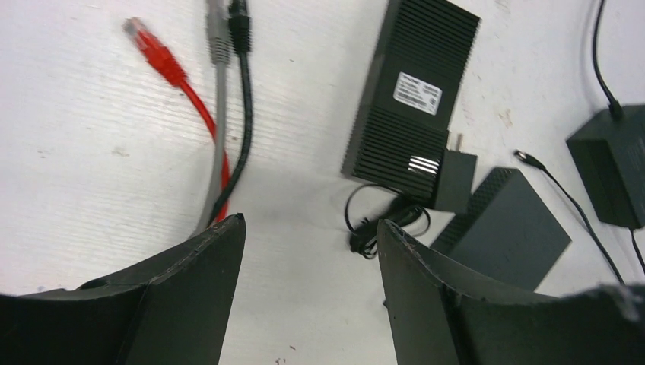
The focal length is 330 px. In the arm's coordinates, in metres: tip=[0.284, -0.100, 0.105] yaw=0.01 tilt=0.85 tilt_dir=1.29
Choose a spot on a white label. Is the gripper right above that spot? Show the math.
White label: pixel (417, 94)
Going straight down, the gripper lands at: (273, 199)
Error right in the image ≈ 0.101 m
Error up in the image ≈ 0.077 m
Image right, in the arm's axes = (cos(yaw), sin(yaw)) = (cos(0.01), sin(0.01)) = (1.000, 0.010)
Image up, in the arm's axes = (-sin(yaw), cos(yaw)) = (-0.010, 1.000)
Move = error right × image right + error up × image up = 0.101 × (1.000, 0.010) + 0.077 × (-0.010, 1.000) = (0.100, 0.078) m
Target = tip + move = (0.284, -0.100) + (0.100, 0.078) = (0.384, -0.022) m
Length of the move = √(0.100² + 0.078²) = 0.127 m
Lined up (within 0.02 m)? 0.127 ≥ 0.02, so no
